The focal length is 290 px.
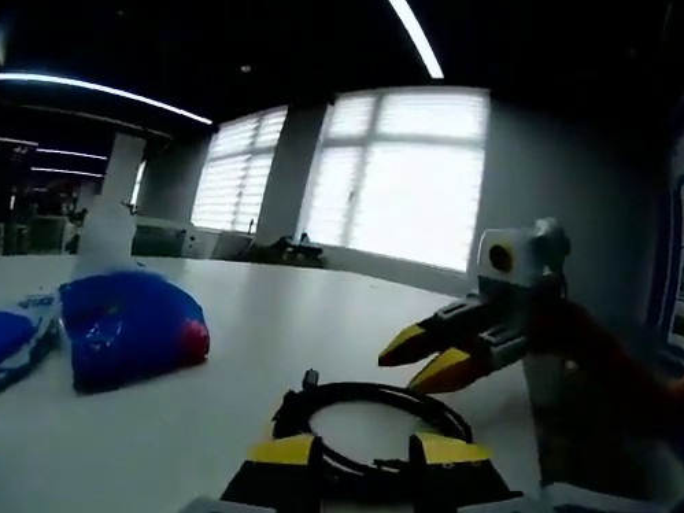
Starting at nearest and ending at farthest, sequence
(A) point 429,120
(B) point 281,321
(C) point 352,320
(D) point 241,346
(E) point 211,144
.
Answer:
1. (D) point 241,346
2. (B) point 281,321
3. (C) point 352,320
4. (A) point 429,120
5. (E) point 211,144

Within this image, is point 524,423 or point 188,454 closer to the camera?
point 188,454

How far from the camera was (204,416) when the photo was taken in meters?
0.150

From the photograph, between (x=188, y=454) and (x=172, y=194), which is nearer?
(x=188, y=454)

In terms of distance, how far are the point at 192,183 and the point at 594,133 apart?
5.083 m

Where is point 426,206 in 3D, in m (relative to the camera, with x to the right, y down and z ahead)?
(0.693, -0.428, 2.320)

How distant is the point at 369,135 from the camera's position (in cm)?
272.6

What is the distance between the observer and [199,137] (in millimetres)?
4237

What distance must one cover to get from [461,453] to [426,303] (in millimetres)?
883

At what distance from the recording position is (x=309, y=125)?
3.092m

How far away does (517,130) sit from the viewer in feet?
6.503

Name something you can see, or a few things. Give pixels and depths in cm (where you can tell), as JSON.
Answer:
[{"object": "tissue pack", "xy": [132, 327], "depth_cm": 17.6}, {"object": "cable", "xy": [372, 391]}]

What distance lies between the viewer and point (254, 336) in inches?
12.82

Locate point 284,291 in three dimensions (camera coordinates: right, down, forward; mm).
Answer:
(-139, 81, 684)

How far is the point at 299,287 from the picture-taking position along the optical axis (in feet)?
2.651

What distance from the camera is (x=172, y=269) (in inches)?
28.08

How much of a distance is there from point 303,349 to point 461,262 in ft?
6.669

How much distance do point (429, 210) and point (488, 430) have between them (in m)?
2.271
